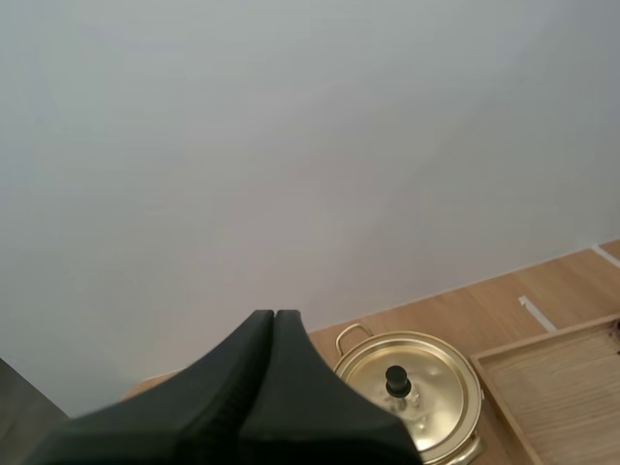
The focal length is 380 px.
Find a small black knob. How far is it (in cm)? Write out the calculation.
Pixel: (399, 385)
Edge pixels: (392, 366), (402, 396)
Apparent span = √((402 - 392)² + (396 - 366)²) = 32 px
Actual span ≈ 3.4 cm
Distance = focal length · actual span / apparent span = 380 · 3.4 / 32 = 40.4 cm
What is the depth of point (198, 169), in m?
0.46
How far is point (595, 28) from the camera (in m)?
0.45
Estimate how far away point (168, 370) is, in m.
0.64
